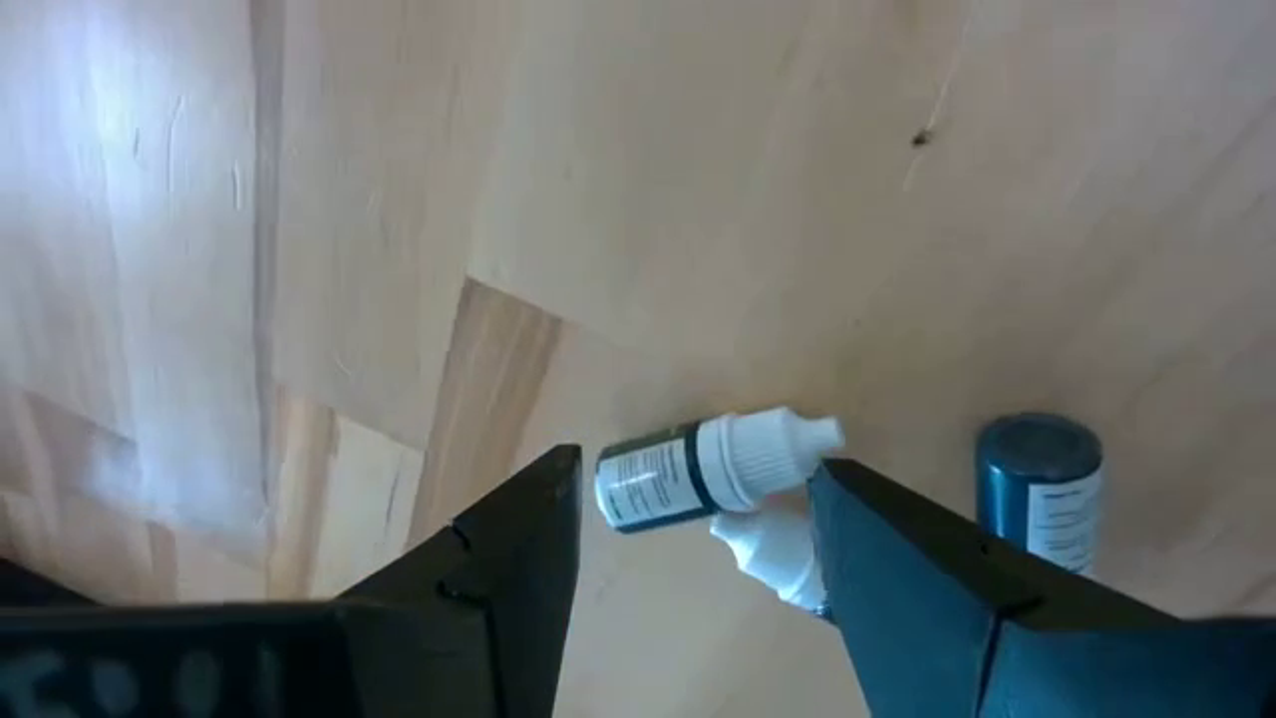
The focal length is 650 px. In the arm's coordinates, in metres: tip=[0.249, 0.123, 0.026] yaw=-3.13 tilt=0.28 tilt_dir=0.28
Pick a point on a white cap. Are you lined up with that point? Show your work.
White cap: at (760, 449)
Spot straight below the gripper: (716, 441)
Gap right in the picture ≈ 0.008 m
Gap up in the picture ≈ 0.000 m
Picture right, in the arm's axes = (cos(yaw), sin(yaw)) = (cos(-3.13), sin(-3.13)) = (-1.000, -0.012)
Picture up, in the arm's axes = (-sin(yaw), cos(yaw)) = (0.012, -1.000)
Move = gap right × picture right + gap up × picture up = 0.008 × (-1.000, -0.012) + 0.000 × (0.012, -1.000) = (-0.008, 0.000) m
New position = tip + move = (0.249, 0.123) + (-0.008, 0.000) = (0.241, 0.123) m
Distance to move = √((-0.008)² + 0.000²) = 0.008 m
Lined up (within 0.02 m)? 0.008 < 0.02, so yes
